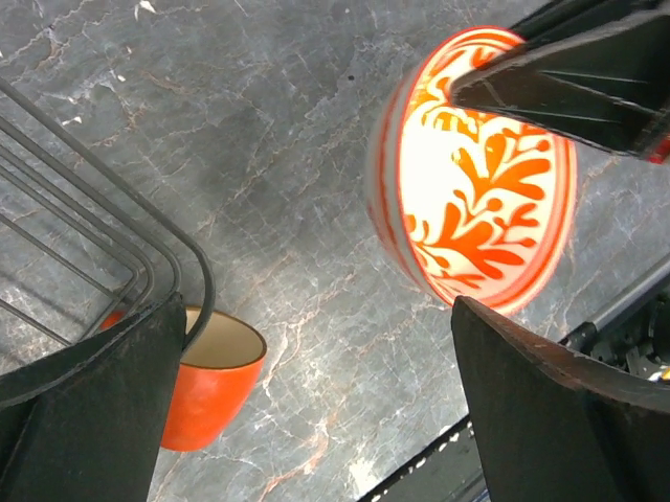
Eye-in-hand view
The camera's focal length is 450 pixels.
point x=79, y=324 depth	23.1 cm
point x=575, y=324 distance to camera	39.4 cm
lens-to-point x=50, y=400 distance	7.1 cm
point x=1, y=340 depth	21.7 cm
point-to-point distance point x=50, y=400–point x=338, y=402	24.3 cm
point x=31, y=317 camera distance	22.2 cm
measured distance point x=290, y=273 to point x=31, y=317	13.8 cm
